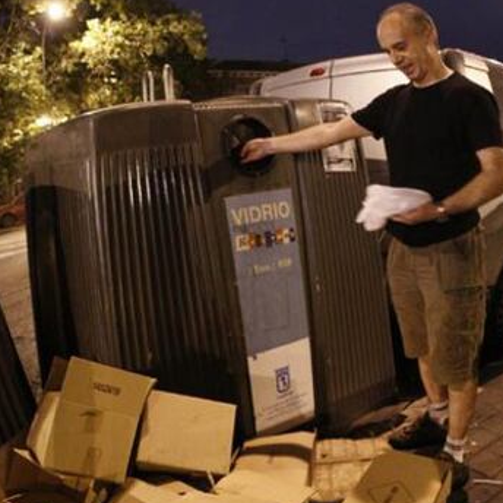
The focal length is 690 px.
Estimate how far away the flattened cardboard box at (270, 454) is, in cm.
299.0
